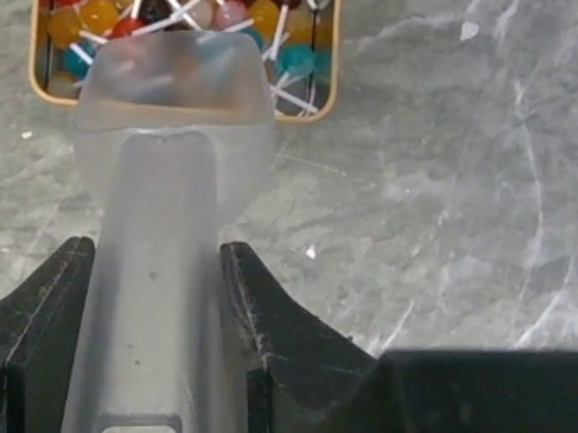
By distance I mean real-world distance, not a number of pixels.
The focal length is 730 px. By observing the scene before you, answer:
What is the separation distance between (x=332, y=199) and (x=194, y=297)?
0.20 metres

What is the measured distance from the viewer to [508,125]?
0.34 metres

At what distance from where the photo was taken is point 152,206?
0.474 feet

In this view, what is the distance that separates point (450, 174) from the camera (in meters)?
0.34

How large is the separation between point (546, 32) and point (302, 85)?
0.392 feet

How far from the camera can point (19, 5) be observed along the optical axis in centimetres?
29.7

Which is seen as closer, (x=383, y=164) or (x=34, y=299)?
(x=34, y=299)

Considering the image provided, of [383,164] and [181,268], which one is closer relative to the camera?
[181,268]

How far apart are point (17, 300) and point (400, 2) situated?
0.27 metres

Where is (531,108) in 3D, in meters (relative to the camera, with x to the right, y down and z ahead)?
(0.108, -0.050, 0.346)

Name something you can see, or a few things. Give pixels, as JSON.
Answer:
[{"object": "translucent scoop", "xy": [176, 91]}]

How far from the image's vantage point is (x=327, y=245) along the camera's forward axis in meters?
0.33

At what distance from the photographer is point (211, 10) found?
299mm

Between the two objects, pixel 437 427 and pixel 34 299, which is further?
pixel 34 299

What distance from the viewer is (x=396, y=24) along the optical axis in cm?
33.1

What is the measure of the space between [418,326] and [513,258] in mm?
53

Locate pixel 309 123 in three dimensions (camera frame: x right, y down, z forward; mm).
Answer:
(8, -41, 326)

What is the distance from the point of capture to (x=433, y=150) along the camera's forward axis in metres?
0.34
